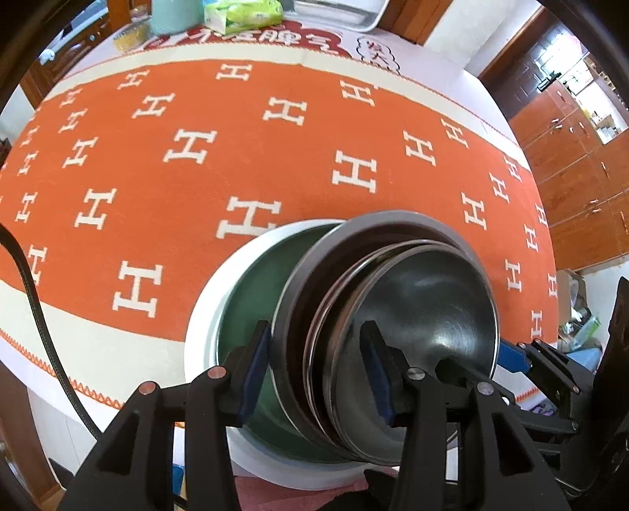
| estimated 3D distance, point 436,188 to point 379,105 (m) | 0.142 |
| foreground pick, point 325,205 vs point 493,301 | point 493,301 |
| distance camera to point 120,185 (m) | 0.177 |
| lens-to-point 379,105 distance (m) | 0.274 |
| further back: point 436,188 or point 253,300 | point 436,188 |
